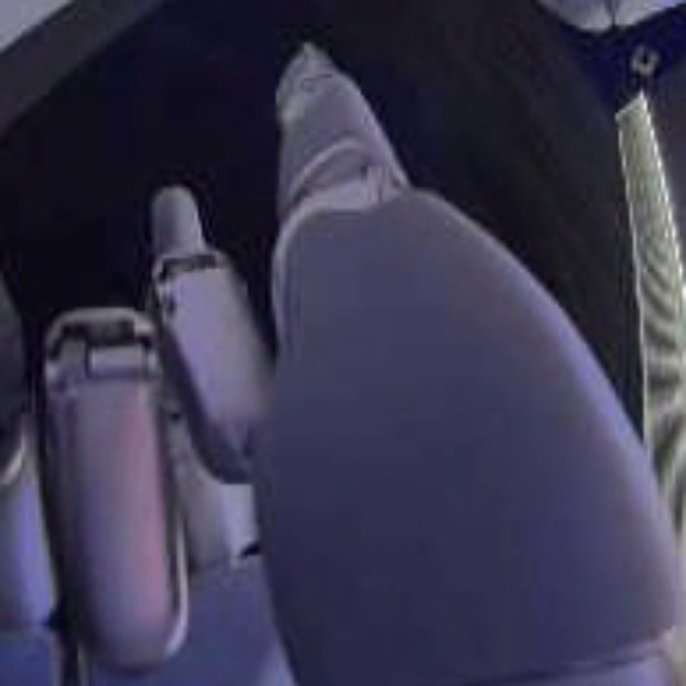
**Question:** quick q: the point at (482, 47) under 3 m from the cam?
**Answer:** yes

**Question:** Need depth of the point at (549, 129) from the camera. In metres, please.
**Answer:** 1.88 m

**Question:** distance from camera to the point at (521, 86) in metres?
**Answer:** 1.83 m

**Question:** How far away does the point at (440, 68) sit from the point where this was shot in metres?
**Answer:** 1.48 m

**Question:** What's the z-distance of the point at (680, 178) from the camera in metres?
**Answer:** 1.94 m

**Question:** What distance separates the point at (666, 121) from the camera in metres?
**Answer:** 2.20 m

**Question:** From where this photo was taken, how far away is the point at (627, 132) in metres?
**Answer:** 2.45 m

